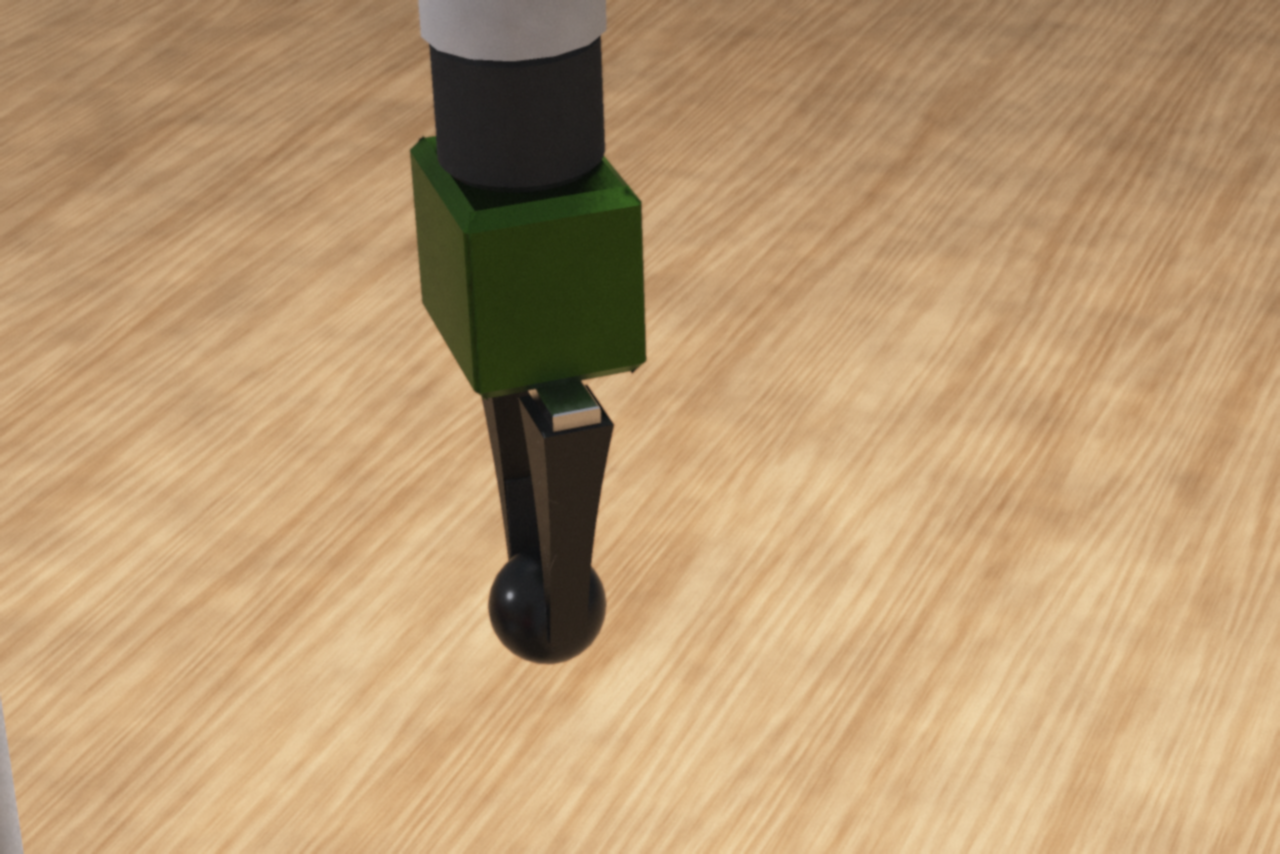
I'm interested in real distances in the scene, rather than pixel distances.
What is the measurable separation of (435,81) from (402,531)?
0.490 meters

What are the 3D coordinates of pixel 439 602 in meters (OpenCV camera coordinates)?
(-0.091, 0.080, 1.160)

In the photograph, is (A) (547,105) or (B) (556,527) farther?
(B) (556,527)

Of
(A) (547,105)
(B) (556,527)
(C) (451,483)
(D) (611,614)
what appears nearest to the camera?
(A) (547,105)

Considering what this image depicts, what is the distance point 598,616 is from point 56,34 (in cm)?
110.6

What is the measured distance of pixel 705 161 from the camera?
63.38 inches

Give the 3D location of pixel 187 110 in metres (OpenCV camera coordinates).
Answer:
(-0.300, -0.210, 1.689)

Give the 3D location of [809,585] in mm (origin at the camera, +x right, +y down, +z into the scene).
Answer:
(78, 73, 1171)

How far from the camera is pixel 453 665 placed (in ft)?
3.658

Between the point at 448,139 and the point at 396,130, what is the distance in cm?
91.5

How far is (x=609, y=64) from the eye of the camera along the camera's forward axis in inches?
69.34

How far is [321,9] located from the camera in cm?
186.2

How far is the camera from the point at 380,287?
145.0cm

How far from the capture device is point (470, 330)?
29.89 inches

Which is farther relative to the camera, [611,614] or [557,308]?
[611,614]

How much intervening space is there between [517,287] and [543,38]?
0.075 meters

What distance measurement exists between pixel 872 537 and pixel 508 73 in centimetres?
52.1

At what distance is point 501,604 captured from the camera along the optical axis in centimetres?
84.2

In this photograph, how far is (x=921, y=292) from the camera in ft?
4.731

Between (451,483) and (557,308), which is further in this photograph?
(451,483)

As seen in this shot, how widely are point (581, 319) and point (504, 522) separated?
12.0 centimetres

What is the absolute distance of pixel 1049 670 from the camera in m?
1.110

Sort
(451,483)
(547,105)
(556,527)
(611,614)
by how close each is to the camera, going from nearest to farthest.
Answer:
(547,105) → (556,527) → (611,614) → (451,483)
